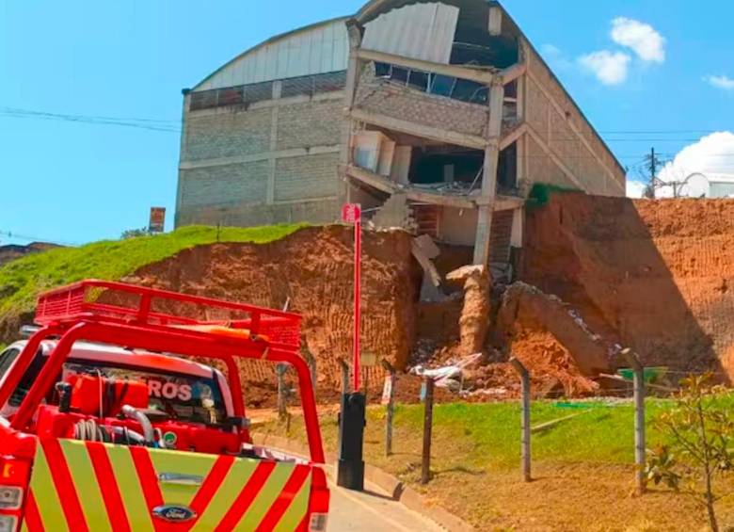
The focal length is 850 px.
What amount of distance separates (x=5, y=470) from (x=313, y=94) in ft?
114

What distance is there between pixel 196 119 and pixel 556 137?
56.4ft

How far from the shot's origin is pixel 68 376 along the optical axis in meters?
6.03

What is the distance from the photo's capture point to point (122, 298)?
1148 inches

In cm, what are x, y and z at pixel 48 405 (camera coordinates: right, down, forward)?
(-204, 89, 542)

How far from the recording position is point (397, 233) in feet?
105

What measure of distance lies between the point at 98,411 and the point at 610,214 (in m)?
35.3

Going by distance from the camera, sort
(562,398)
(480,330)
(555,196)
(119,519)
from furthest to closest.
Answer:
(555,196)
(480,330)
(562,398)
(119,519)

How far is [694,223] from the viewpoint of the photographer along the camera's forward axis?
3719cm

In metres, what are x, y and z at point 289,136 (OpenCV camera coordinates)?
(-3.48, -5.83, 37.97)

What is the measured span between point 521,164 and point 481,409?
805 inches

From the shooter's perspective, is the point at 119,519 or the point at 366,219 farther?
the point at 366,219

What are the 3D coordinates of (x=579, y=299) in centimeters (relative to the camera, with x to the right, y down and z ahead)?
(884, 141, 3525)

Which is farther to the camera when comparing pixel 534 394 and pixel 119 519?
pixel 534 394

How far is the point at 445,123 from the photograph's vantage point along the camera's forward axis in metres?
33.3

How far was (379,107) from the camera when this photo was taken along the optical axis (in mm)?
34281

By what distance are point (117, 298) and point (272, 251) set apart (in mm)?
6275

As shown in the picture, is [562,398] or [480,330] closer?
[562,398]

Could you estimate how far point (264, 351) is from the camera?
5.07m

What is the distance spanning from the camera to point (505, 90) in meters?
34.9

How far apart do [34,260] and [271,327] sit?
34.2 metres

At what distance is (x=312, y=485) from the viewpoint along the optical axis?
4789 millimetres

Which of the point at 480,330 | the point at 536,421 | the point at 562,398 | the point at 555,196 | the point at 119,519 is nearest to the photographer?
the point at 119,519
